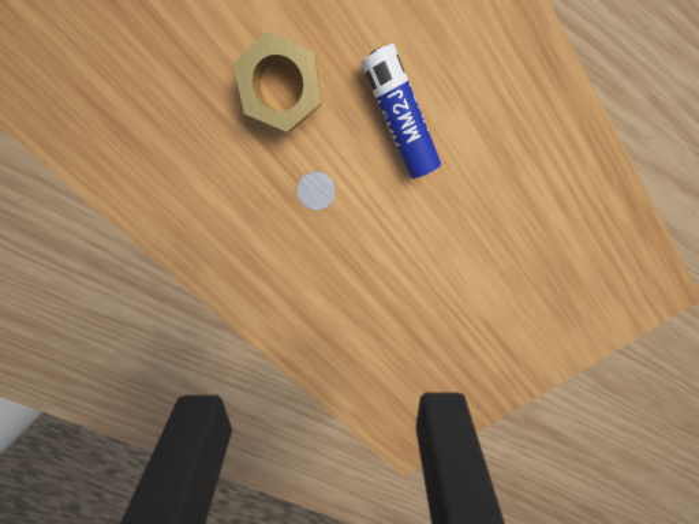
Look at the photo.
Along the gripper's pointing direction, the battery @ (402,111) lies ahead of the fingertips by 123 millimetres.
The nut @ (255,70) lies ahead of the gripper tips, along the gripper axis, by 127 millimetres.
The distance separating the coin @ (316,190) from the fingertips is 132 millimetres.
With the gripper as reference, the surface at (86,225) sits to the left.
Along where the gripper points, the separation between its tips and the surface at (221,172) is 132 millimetres.
To bring the tool in line with the nut @ (255,70), nudge it left.
Projected onto the approach axis, the distance from the fingertips to the surface at (86,225) comes to 124 millimetres.
